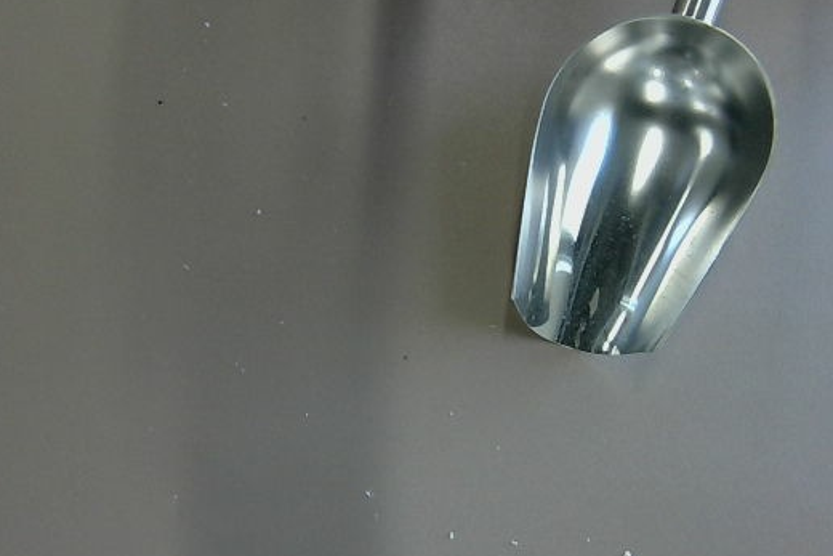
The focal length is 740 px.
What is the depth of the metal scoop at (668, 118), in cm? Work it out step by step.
Real size ≈ 9.5 cm
Endpoints: (549, 84), (771, 148)
Size in the image = √((771 - 549)² + (148 - 84)²) = 231 px
Distance from the camera = focal length × real size / size in the image = 740 × 9.5 / 231 = 30.4 cm
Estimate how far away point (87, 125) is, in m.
0.35
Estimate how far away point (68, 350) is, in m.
0.35
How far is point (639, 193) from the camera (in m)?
0.32
